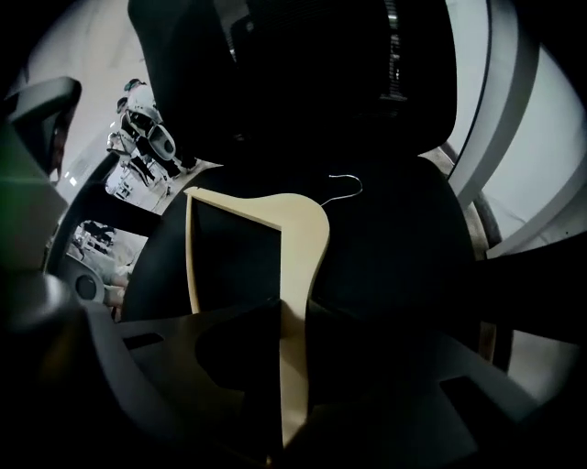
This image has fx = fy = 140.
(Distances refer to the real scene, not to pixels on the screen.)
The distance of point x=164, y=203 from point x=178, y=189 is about 30.2 centimeters.
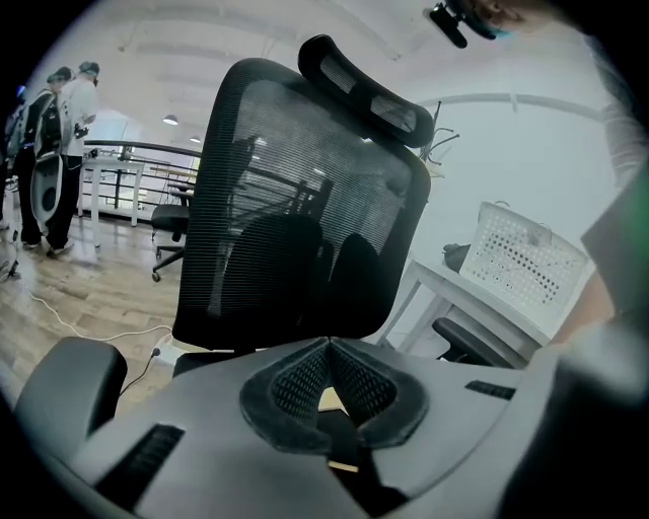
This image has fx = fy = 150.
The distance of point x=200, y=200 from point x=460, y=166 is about 135.2 centimeters.
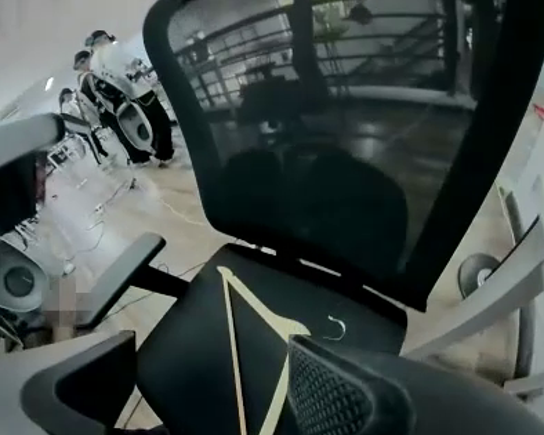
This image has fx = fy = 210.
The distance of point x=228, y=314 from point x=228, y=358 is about 9.5 centimeters.
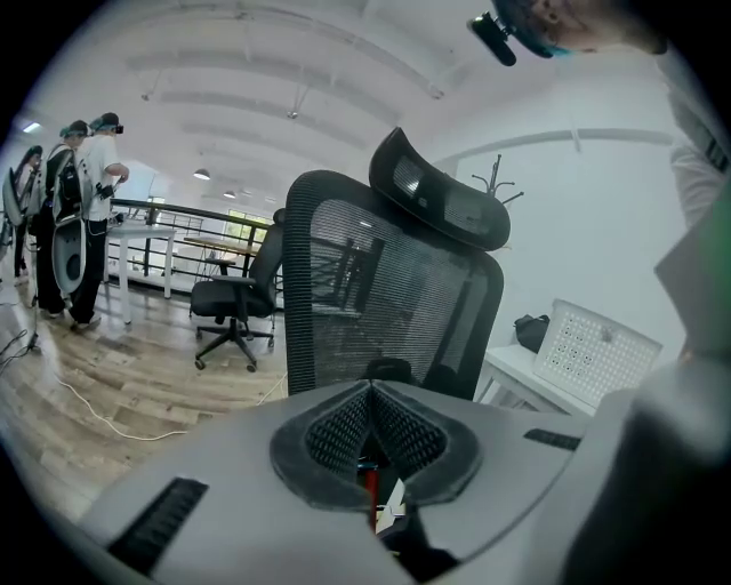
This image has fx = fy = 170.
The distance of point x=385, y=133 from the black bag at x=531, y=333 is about 436.4 centimeters.
